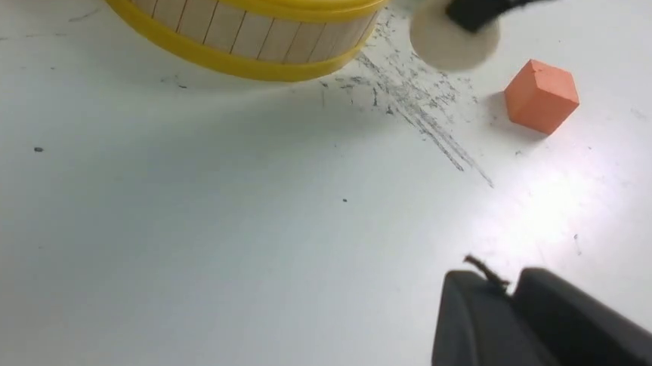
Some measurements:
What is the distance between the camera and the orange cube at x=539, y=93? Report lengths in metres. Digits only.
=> 0.491
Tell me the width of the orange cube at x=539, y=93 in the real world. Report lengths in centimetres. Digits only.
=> 5.0
